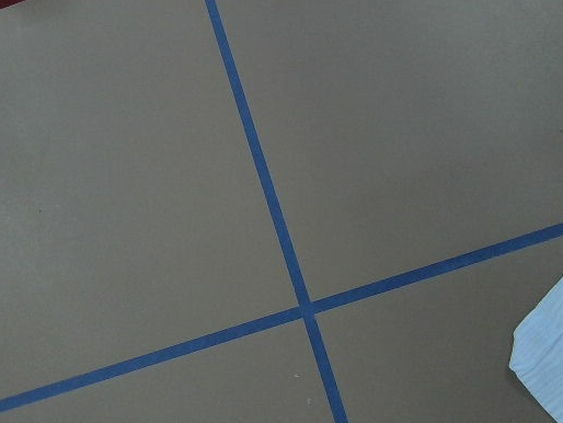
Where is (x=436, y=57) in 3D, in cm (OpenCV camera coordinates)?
(14.4, -14.3, 47.4)

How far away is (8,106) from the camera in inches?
19.79

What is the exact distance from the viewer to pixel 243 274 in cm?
43.7

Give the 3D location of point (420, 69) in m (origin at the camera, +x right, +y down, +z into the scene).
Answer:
(0.129, -0.132, 0.473)

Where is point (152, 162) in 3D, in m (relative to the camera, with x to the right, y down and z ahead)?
(-0.120, -0.046, 0.473)

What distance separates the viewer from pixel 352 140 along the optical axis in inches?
18.12

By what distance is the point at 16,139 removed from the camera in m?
0.492

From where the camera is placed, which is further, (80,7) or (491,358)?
(80,7)

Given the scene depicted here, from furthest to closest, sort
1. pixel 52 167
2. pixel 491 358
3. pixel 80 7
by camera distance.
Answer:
pixel 80 7, pixel 52 167, pixel 491 358

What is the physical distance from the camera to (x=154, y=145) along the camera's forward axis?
477 millimetres

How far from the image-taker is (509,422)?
0.390 meters

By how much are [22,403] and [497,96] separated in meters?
0.490

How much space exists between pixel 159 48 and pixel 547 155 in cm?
37.4

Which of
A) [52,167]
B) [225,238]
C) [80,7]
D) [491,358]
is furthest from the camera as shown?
[80,7]

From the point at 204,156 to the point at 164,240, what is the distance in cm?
8.5

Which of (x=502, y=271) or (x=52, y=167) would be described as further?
(x=52, y=167)

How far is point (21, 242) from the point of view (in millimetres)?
464

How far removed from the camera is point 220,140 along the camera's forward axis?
1.549ft

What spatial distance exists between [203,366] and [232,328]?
39 mm

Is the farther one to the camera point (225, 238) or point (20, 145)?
point (20, 145)

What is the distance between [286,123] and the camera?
471mm

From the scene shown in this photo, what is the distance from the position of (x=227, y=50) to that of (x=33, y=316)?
30.3 cm

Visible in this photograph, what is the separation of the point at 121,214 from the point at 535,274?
35.7 cm
